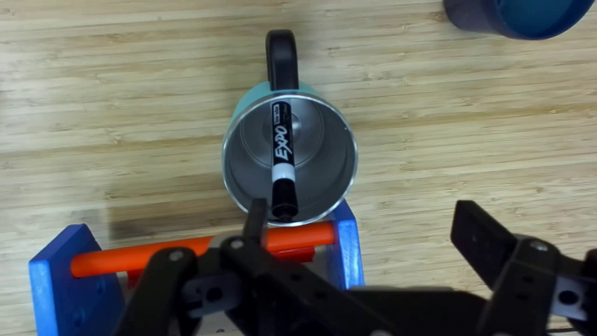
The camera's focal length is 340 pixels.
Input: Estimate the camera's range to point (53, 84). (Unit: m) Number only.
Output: 0.294
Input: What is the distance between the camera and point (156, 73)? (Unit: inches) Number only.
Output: 11.7
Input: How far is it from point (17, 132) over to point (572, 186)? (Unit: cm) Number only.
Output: 55.8
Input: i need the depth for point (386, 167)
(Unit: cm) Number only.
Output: 34.9
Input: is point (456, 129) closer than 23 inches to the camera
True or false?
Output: true
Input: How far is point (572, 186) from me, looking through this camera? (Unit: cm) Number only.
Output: 37.7
